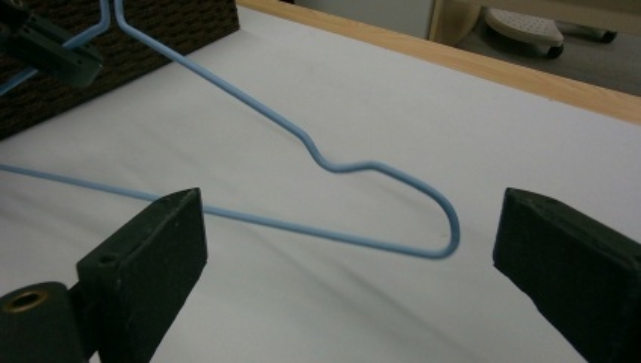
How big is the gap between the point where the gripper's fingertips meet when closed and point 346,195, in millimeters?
150

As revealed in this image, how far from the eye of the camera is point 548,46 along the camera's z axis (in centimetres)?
143.5

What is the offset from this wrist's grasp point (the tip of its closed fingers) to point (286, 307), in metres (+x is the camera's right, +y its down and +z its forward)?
(-0.029, 0.069, 0.090)

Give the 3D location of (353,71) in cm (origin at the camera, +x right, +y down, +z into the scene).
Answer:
(4.0, -13.1, 38.9)

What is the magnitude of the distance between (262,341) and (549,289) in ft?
0.515

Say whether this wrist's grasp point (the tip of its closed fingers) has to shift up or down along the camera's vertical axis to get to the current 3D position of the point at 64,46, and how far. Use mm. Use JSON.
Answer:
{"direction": "up", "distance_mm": 89}

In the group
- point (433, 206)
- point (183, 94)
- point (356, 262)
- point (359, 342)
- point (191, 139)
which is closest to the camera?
point (359, 342)

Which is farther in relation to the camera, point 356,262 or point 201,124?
point 201,124

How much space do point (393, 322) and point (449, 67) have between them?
34.1cm

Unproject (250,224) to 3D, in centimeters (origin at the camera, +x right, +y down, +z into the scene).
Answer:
(-5.2, 3.2, 24.6)

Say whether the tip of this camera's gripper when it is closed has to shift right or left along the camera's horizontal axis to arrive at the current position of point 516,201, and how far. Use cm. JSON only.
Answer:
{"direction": "right", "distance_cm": 4.3}

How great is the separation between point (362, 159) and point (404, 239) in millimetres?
86

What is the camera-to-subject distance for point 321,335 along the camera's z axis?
191 millimetres

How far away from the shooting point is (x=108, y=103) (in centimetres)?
36.7

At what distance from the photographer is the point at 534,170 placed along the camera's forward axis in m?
0.271

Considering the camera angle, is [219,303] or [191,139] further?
[191,139]

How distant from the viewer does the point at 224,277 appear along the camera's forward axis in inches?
8.58

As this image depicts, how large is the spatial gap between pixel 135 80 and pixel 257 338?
13.96 inches

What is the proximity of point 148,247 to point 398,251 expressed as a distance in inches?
7.27

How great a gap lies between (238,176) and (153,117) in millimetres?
139

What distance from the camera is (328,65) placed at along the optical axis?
1.320 feet

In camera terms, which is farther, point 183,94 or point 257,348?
point 183,94

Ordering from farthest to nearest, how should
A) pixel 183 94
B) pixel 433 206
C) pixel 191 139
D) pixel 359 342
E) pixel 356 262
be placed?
pixel 183 94 → pixel 191 139 → pixel 433 206 → pixel 356 262 → pixel 359 342

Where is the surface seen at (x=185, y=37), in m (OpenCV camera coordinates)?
(-0.175, -0.190, 0.426)

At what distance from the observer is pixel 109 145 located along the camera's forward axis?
1.037ft

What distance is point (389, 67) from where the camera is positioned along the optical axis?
1.287ft

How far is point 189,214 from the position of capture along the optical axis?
8.3cm
